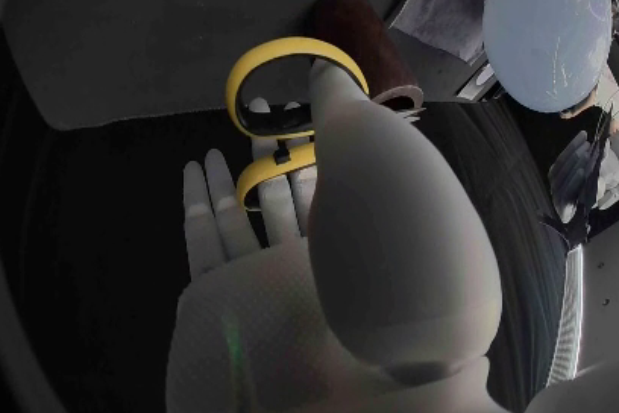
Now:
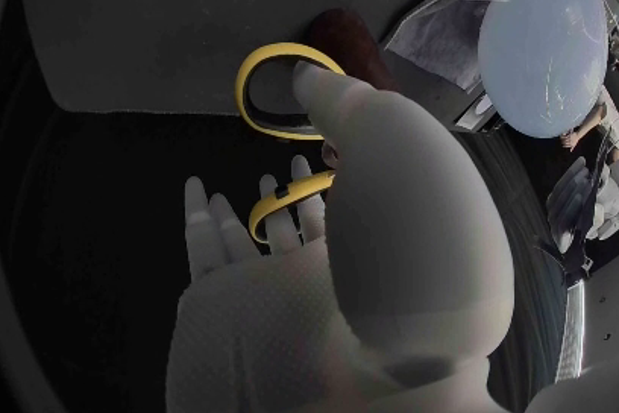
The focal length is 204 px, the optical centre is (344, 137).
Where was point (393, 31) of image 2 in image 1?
[399, 8]
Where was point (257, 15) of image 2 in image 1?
[256, 2]
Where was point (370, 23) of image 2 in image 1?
[375, 1]
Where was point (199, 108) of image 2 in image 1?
[200, 104]
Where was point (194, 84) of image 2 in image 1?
[194, 81]
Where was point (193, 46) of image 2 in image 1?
[190, 42]
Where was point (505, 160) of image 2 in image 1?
[504, 127]
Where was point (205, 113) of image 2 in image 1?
[206, 108]
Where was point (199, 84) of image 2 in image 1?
[198, 80]
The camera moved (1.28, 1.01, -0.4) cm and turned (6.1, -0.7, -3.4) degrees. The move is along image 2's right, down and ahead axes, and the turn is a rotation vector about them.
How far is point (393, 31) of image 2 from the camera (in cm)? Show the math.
Match in image 1: (399, 8)
Lens distortion: too large to triangulate
Estimated depth ≈ 23.2 cm
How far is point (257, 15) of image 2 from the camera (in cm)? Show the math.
Match in image 1: (256, 2)
Lens distortion: too large to triangulate
Estimated depth ≈ 17.8 cm
